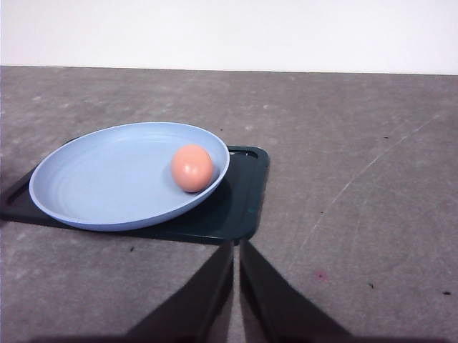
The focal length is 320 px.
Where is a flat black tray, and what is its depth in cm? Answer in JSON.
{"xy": [240, 207], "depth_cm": 32.2}
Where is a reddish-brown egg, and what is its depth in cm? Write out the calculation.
Location: (192, 168)
Endpoints: (170, 168), (213, 168)
Span in the image = 213 - 170 = 43 px
Real span ≈ 4.3 cm
Depth = focal length × real span / span in the image = 320 × 4.3 / 43 = 32.0 cm
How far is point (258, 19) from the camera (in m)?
0.67
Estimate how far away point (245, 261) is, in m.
0.10
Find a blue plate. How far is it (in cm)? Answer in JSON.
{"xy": [107, 179], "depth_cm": 36.4}
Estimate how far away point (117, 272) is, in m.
0.26
